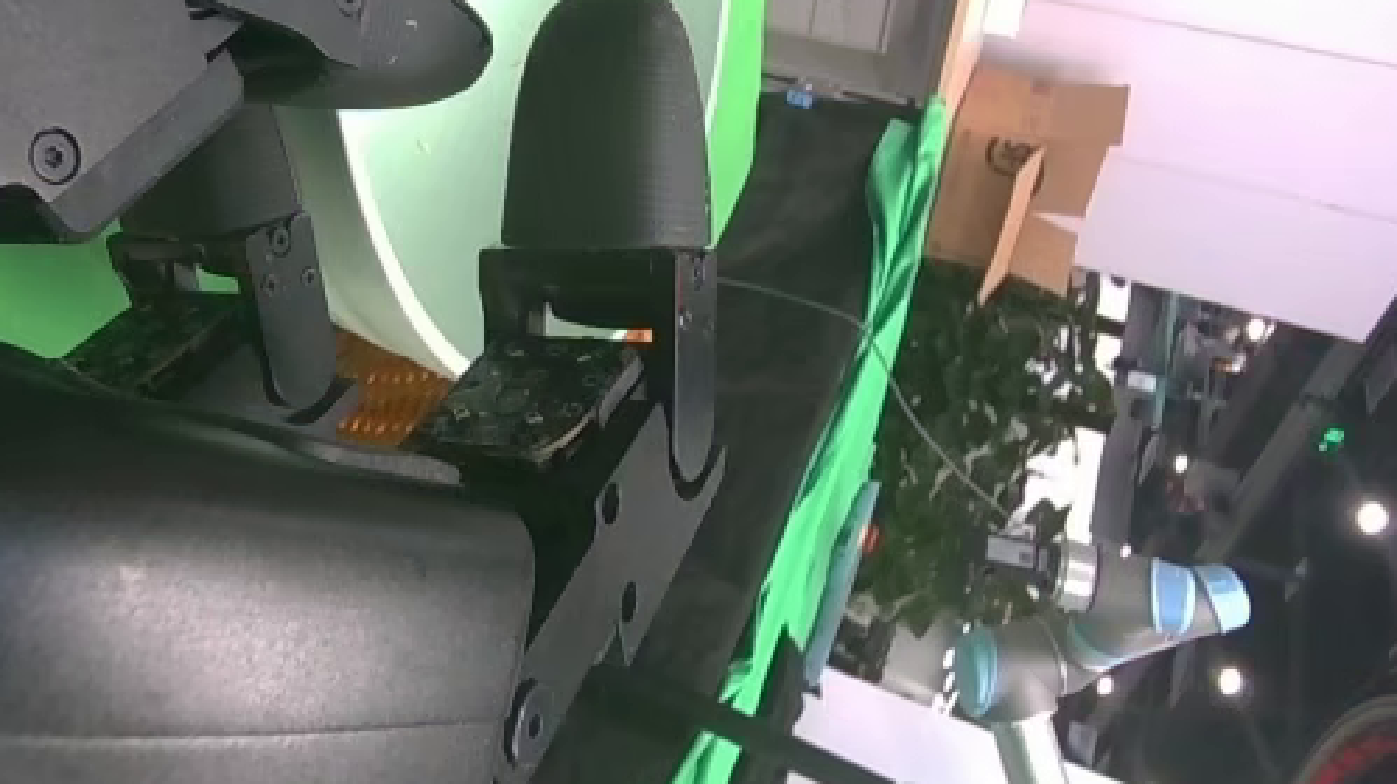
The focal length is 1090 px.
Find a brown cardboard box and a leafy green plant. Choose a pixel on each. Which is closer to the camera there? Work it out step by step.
Brown cardboard box: pixel (1031, 141), depth ≈ 221.1 cm
Leafy green plant: pixel (1000, 379), depth ≈ 408.4 cm
Depths: 221.1 < 408.4
Closer to the camera: brown cardboard box
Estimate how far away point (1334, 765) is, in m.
4.473
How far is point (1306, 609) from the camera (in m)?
4.590
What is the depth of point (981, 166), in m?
2.233
